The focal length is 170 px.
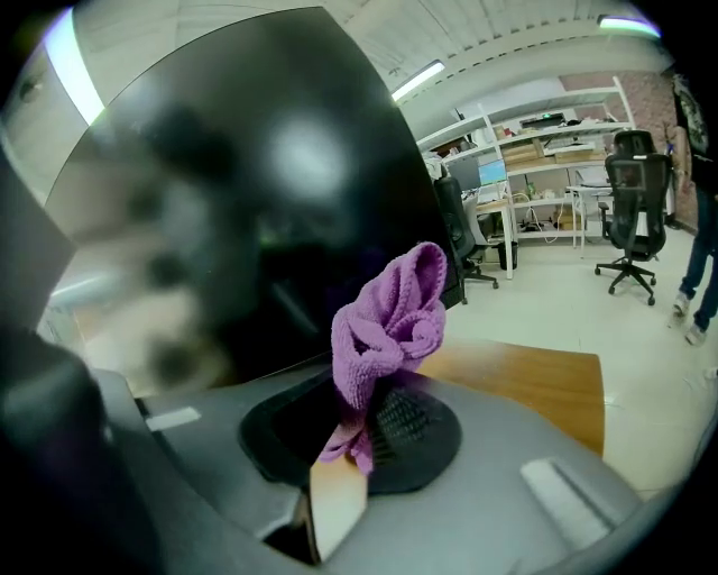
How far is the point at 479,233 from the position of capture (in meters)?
1.067

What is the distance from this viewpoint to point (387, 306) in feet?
0.314

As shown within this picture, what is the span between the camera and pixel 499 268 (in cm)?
146.5

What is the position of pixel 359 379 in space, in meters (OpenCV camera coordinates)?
(0.000, 0.046, 0.075)

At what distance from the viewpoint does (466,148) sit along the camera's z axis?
1.615 metres

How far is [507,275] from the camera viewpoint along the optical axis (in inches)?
48.64

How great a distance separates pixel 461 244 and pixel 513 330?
709 millimetres

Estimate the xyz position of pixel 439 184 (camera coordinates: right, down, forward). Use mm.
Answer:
(553, -680, 1001)

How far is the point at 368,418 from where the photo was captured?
8.6cm

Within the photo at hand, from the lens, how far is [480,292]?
128.9 centimetres

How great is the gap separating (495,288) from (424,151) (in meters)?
2.386

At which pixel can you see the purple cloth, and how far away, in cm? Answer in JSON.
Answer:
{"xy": [386, 319], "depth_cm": 9.6}

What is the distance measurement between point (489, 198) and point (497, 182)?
0.600 ft

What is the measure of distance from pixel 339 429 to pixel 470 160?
2.315m

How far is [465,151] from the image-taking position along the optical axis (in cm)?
163.7
